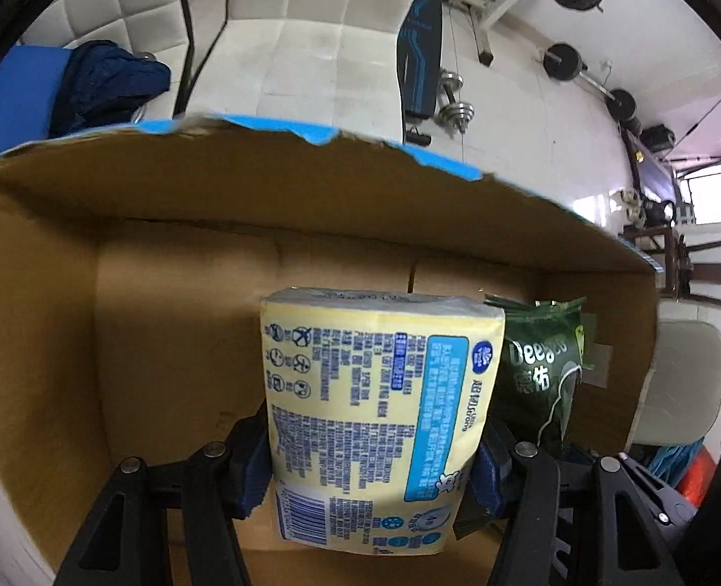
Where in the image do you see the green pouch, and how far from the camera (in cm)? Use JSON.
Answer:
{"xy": [541, 373], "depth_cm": 10.0}

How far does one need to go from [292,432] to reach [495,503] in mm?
58

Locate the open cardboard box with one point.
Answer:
(66,288)

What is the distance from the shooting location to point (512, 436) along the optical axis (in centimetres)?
8.0

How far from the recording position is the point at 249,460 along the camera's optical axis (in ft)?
0.23

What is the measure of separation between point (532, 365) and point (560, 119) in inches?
72.68

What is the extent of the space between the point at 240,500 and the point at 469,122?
131.5cm

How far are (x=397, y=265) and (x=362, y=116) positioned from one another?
449mm

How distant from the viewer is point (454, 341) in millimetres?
70

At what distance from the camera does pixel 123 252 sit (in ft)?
0.44

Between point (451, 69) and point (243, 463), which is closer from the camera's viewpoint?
point (243, 463)

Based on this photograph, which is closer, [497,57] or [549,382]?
[549,382]

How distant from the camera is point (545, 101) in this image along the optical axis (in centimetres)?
120.8

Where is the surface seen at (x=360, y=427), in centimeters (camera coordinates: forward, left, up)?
(7.3, 0.0, -3.4)

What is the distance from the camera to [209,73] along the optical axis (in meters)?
0.42

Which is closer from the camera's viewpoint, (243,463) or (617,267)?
(243,463)

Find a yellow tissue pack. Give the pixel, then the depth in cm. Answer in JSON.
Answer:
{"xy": [373, 418], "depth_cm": 7.2}

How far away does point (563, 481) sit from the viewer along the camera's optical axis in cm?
5.9

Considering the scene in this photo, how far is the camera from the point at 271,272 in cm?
15.9

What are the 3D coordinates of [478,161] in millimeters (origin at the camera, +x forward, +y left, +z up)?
(1046, -451, 511)
